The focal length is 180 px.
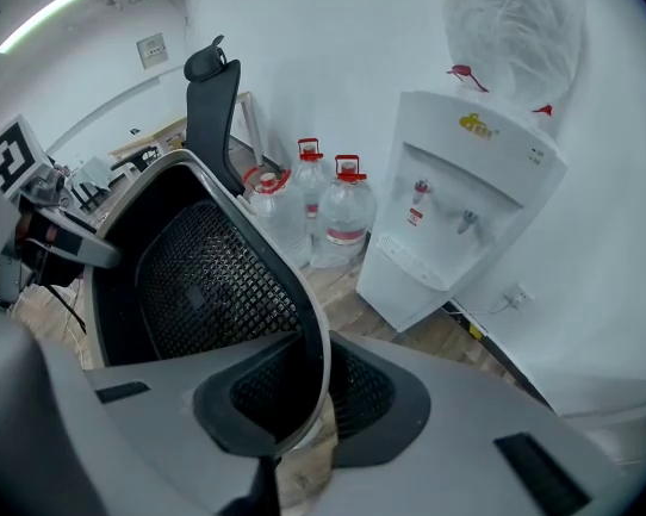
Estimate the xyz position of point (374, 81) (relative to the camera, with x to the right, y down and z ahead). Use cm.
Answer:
(19.5, -63.0, 46.8)

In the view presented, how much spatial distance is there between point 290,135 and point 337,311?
46.19 inches

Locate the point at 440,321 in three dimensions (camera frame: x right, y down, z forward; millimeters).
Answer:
(586, 321, 797)

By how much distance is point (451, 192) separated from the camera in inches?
11.39

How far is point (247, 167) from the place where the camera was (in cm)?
163.6

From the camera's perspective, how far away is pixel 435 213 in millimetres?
353

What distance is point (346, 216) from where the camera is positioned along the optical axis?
76.1 cm

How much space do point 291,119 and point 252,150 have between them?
1.001m

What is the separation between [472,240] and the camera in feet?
1.009

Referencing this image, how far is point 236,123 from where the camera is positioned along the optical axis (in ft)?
5.125

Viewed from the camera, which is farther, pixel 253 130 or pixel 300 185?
pixel 253 130

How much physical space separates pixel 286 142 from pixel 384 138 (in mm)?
860

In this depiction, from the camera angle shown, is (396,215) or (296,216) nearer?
(396,215)

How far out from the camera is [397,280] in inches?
21.92

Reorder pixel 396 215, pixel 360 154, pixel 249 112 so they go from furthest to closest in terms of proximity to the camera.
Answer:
1. pixel 249 112
2. pixel 360 154
3. pixel 396 215

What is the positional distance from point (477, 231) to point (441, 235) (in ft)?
0.288

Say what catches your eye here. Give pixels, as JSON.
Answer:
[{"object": "container", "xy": [207, 274]}, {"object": "white water dispenser", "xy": [471, 201]}]

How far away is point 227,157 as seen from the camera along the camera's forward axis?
0.657 metres
